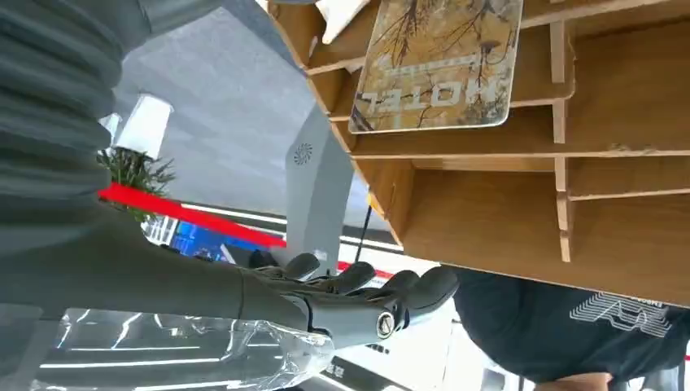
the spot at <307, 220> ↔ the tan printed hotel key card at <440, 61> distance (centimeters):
115.5
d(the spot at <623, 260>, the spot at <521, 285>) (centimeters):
58.1
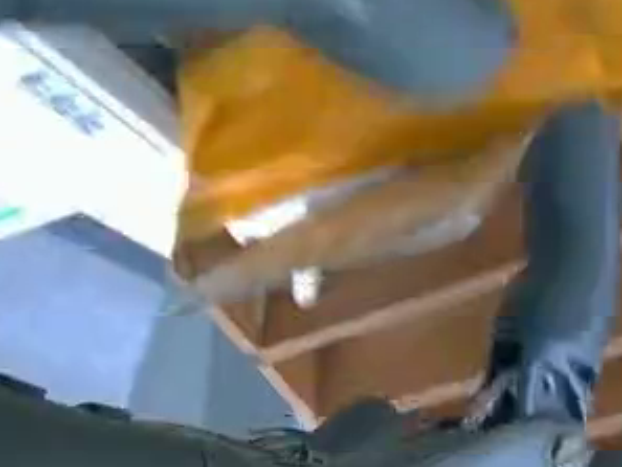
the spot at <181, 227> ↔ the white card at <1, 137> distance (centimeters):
5.7
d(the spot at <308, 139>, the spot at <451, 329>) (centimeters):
5.7
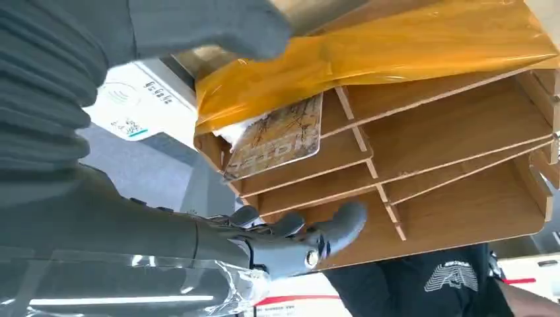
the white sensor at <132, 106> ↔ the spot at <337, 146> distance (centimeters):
15.3
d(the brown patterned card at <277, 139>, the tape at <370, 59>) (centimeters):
6.2
